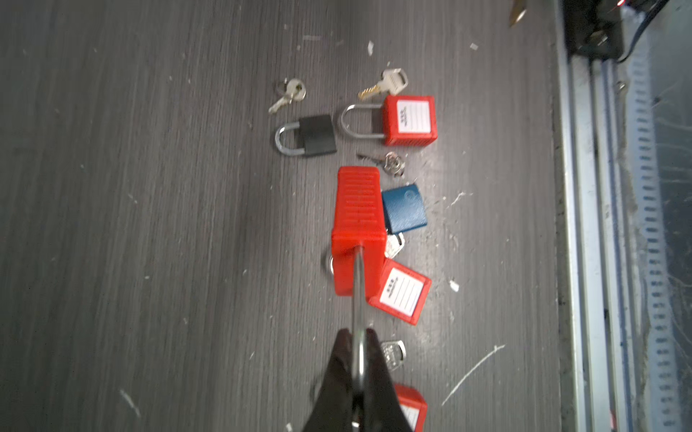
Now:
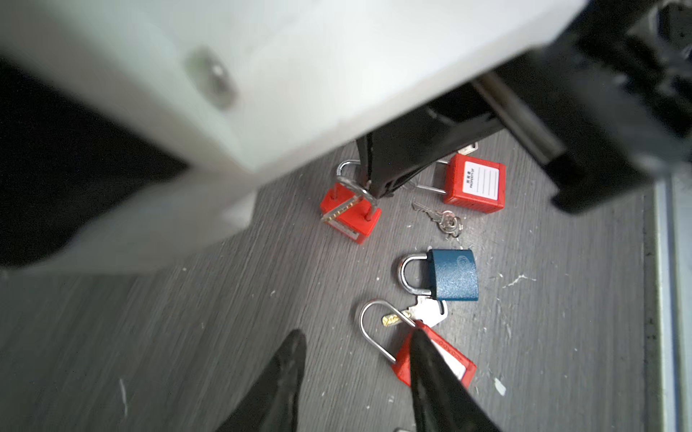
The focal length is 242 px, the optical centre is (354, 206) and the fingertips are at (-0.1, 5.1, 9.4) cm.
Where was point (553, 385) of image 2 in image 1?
[493, 272]
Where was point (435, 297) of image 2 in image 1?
[392, 232]
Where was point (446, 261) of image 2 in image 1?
[395, 199]
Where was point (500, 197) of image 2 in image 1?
[432, 128]
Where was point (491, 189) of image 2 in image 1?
[424, 123]
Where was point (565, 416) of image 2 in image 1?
[504, 290]
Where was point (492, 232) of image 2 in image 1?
[432, 162]
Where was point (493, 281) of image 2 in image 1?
[438, 204]
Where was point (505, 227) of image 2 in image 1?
[442, 154]
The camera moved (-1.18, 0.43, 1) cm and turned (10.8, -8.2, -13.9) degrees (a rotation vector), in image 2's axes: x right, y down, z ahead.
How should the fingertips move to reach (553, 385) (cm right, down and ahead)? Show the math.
In image 1: (493, 272)
Lens distortion: small
Corrected for the turn = (493, 272) rotated by (-10.8, 8.2, 13.9) degrees = (529, 378)
Shift in x = 529 - 553 = -24 px
Pixels from centre = 529 - 354 = 175 px
Depth = (focal length * move right - pixels from centre * move ahead) / shift = (242 * (-1.18) - 175 * 1) / (-24) = (-285.56 - 175) / (-24) = -460.56 / (-24) = 19.2 cm
Right of the camera: about 15.7 cm
Down from the camera: about 13.4 cm
Offset = (right, down, depth) - fingertips = (15.7, 13.4, 19.2) - (-0.1, 5.1, 9.4) = (15.8, 8.3, 9.8) cm
Between the fingers? no
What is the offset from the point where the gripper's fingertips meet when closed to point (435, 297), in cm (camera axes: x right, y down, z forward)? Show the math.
In image 1: (392, 232)
Lens distortion: small
Corrected for the turn = (392, 232) rotated by (-10.8, 8.2, 13.9) degrees = (417, 295)
Shift in x = 417 - 435 = -18 px
Pixels from centre = 417 - 354 = 63 px
Depth = (focal length * move right - pixels from centre * move ahead) / shift = (242 * (-1.18) - 63 * 1) / (-18) = (-285.56 - 63) / (-18) = -348.56 / (-18) = 19.4 cm
Right of the camera: about 6.5 cm
Down from the camera: about 6.9 cm
Offset = (right, down, depth) - fingertips = (6.5, 6.9, 19.4) - (-0.1, 5.1, 9.4) = (6.6, 1.8, 10.0) cm
Between the fingers? no
